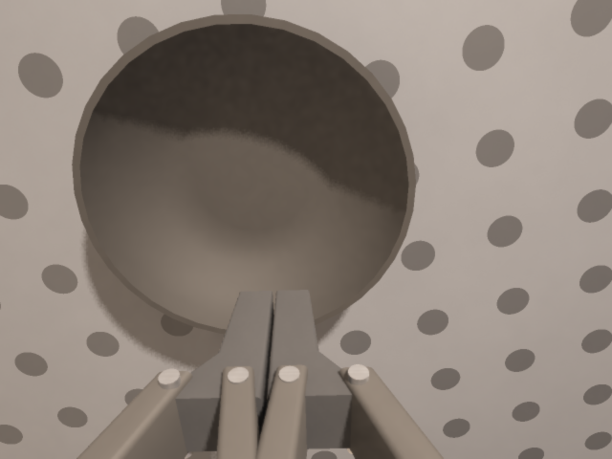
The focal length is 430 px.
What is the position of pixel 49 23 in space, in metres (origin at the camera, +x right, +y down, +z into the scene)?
(-0.107, -0.086, 0.179)

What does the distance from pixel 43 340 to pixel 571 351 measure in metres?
0.319

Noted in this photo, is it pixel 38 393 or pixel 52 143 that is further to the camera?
pixel 38 393

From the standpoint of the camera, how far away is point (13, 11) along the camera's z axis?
0.177m

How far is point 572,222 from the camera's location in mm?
228

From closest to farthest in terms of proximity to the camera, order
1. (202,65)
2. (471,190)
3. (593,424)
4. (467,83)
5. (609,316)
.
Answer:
(202,65) < (467,83) < (471,190) < (609,316) < (593,424)

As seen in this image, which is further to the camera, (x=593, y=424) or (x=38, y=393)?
(x=593, y=424)

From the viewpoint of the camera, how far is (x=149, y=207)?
20.3 centimetres

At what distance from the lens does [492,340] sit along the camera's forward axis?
0.261 meters

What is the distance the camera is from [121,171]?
189 mm

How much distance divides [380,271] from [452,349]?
4.09 inches

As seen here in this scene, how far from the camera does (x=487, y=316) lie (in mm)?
253

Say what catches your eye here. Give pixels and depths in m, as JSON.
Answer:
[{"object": "bowl", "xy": [243, 169], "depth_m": 0.205}]

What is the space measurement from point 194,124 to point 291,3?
0.218 ft

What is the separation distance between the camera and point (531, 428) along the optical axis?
296 millimetres

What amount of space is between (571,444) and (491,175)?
22.2 centimetres

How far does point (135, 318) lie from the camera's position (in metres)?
0.245

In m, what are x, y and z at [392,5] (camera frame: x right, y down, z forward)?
(0.036, -0.094, 0.181)
